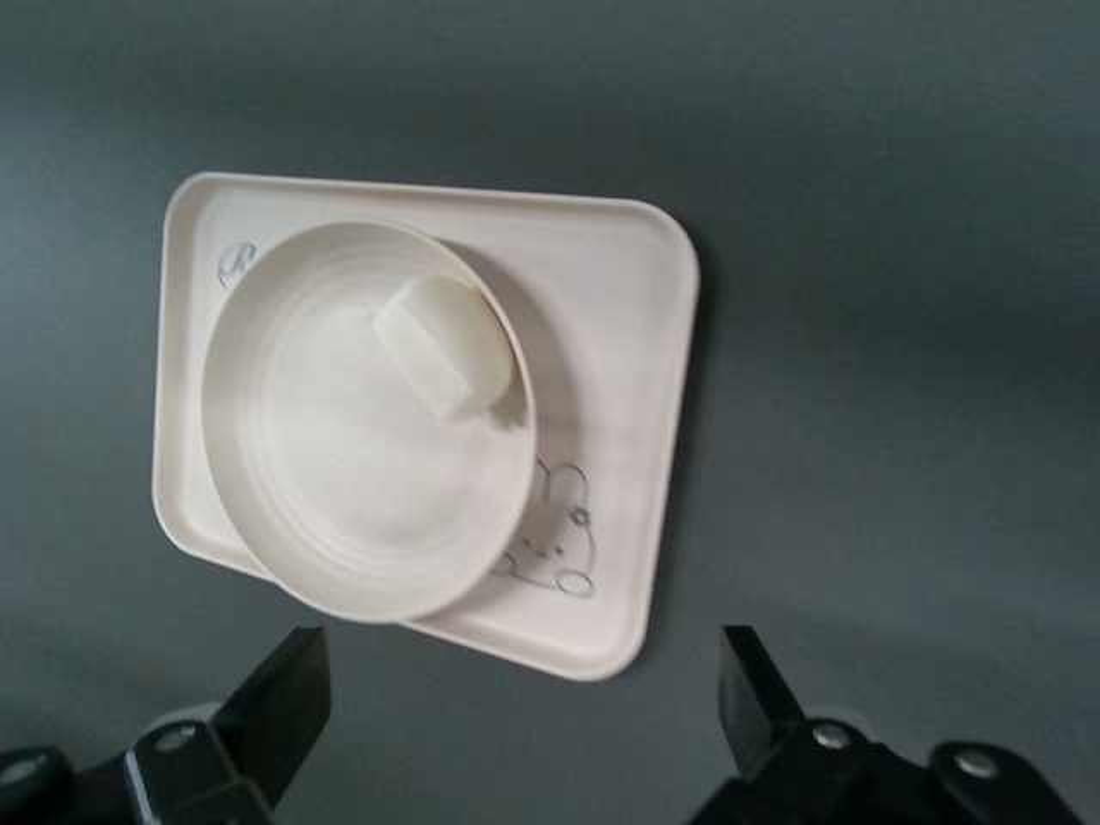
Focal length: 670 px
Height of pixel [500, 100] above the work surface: 0.0 inches
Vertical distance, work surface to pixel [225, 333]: 0.9 inches
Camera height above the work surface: 11.9 inches
